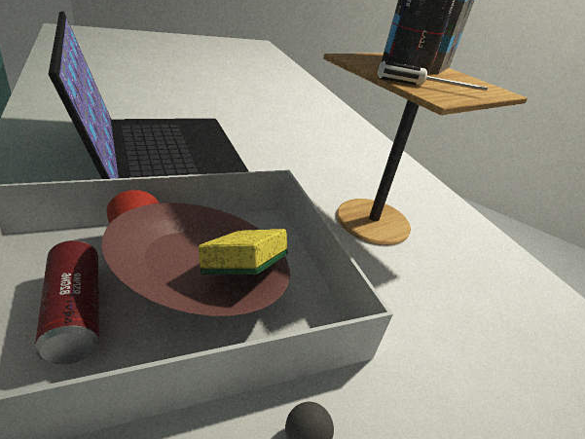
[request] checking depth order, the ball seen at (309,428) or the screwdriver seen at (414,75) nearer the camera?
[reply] The ball is nearer.
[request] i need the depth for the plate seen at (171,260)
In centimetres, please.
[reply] 44.7 cm.
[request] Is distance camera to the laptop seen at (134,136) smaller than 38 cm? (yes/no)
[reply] No
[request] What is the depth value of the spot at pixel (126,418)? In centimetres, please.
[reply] The depth is 34.8 cm.
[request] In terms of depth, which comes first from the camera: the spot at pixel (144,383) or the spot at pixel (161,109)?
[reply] The spot at pixel (144,383) is nearer.
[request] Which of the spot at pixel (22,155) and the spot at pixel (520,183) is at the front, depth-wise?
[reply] The spot at pixel (22,155), I think.
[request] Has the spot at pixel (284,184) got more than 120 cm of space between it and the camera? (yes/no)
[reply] No
